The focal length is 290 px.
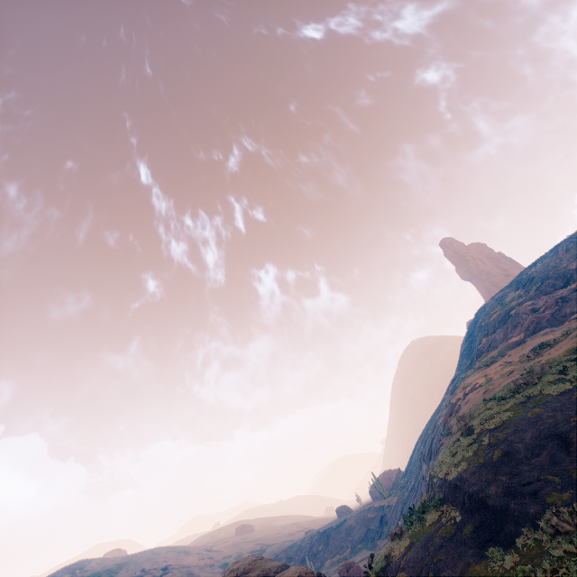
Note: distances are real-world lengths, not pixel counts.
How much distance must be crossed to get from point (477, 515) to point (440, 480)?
11.2ft

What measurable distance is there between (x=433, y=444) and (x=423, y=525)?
2308cm

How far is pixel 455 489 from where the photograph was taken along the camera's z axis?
42.9 ft

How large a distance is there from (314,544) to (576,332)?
53.1 meters

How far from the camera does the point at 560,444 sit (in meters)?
11.7

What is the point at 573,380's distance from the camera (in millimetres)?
14828

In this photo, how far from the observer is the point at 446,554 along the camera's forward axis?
10938mm

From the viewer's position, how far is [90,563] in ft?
224

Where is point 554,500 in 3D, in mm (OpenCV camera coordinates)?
(9146, 7313, 9938)

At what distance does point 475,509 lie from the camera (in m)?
11.6

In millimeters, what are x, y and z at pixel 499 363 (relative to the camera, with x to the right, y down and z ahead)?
(21047, 7526, 28844)

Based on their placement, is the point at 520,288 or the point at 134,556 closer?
the point at 520,288

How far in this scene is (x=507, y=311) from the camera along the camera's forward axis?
42000 millimetres

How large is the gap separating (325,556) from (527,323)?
48600mm

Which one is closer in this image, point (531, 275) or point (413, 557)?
point (413, 557)

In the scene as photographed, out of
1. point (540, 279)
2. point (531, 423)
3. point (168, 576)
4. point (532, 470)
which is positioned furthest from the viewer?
point (168, 576)

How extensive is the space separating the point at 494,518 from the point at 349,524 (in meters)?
51.8

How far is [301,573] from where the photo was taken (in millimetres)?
15492

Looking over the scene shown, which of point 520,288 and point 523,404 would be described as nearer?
point 523,404

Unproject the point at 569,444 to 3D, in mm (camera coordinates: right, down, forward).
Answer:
(11149, 6174, 11453)

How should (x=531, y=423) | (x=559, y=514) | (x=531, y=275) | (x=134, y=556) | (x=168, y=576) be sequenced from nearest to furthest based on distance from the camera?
(x=559, y=514) → (x=531, y=423) → (x=531, y=275) → (x=168, y=576) → (x=134, y=556)

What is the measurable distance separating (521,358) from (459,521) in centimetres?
2114

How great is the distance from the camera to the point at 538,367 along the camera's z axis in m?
18.2
